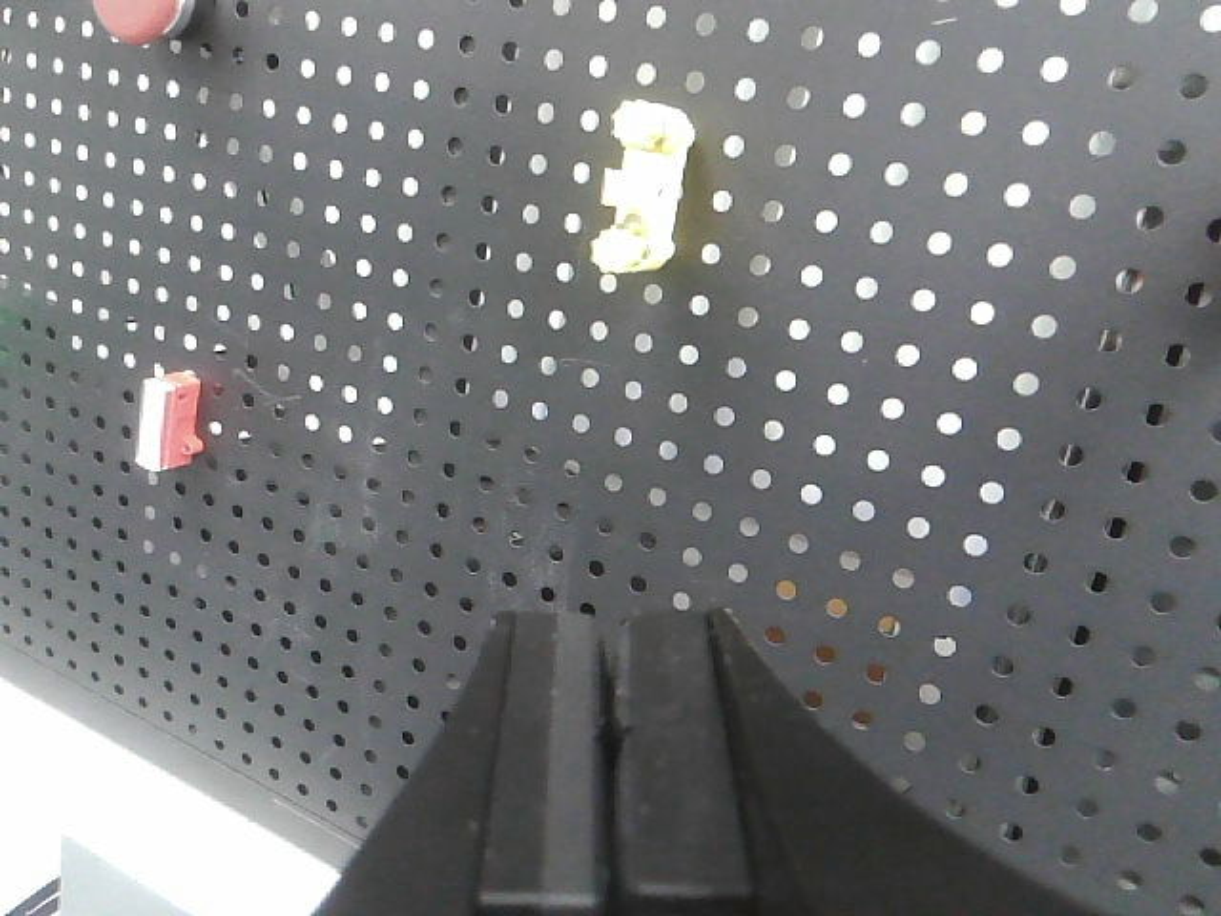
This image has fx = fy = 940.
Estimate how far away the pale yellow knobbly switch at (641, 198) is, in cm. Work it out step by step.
Real size ≈ 5.0 cm
Opposite edges: (629, 271), (657, 103)
Size in the image = √((657 − 629)² + (271 − 103)²) = 170 px
Depth = focal length × real size / size in the image = 940 × 5.0 / 170 = 27.6 cm
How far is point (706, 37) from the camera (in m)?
0.282
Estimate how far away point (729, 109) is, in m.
0.282
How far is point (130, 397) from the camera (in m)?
0.417
